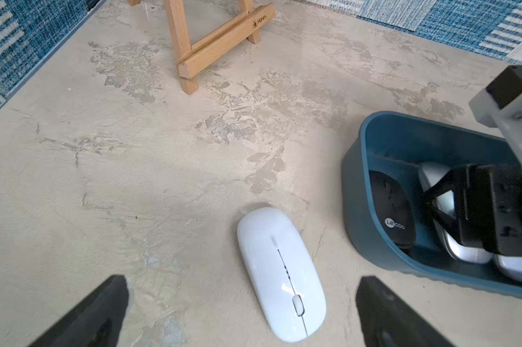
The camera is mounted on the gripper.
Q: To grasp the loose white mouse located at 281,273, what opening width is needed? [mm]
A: 57mm
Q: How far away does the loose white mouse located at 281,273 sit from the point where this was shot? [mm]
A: 209mm
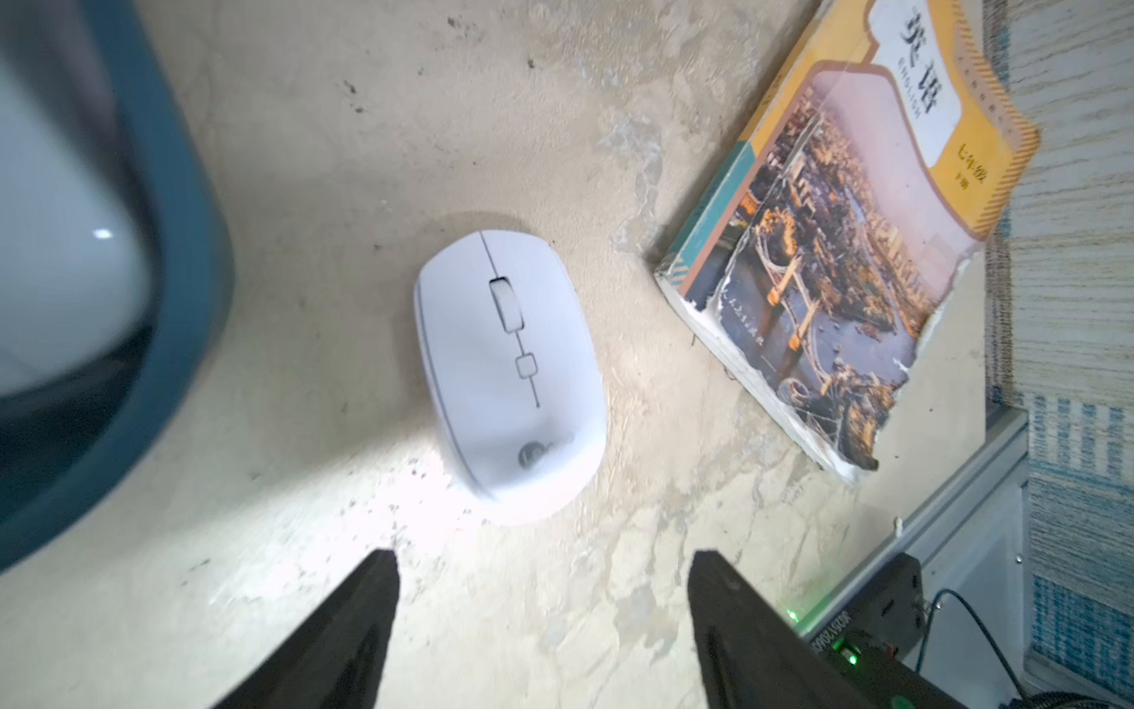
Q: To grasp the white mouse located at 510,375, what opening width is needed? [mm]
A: 56mm
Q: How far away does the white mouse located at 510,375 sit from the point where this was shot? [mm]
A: 125mm
